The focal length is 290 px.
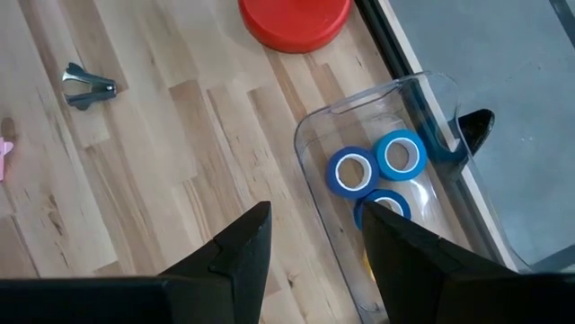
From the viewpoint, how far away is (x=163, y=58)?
1.228ft

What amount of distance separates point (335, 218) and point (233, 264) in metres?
0.314

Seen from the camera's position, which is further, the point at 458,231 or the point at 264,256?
the point at 458,231

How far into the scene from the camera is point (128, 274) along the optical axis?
34.8 centimetres

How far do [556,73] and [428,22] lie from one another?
0.624 m

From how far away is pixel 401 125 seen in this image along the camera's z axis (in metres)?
0.379

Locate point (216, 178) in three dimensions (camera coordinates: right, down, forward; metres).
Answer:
(-0.094, 0.021, 0.364)

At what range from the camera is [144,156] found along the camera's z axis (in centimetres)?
36.2

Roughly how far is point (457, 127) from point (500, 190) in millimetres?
1137

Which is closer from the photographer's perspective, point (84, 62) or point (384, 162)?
point (384, 162)

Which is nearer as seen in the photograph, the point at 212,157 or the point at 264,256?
the point at 264,256

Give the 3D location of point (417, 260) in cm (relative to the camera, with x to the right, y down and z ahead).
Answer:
(2.9, 2.3, 6.8)

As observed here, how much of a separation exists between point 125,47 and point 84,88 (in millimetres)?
74

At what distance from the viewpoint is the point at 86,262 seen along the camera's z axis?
0.347 metres

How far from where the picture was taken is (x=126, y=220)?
35.4cm

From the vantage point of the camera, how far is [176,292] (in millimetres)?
36

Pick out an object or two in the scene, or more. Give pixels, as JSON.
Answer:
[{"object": "clear bin", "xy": [314, 135]}]

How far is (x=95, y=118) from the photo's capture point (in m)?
0.363
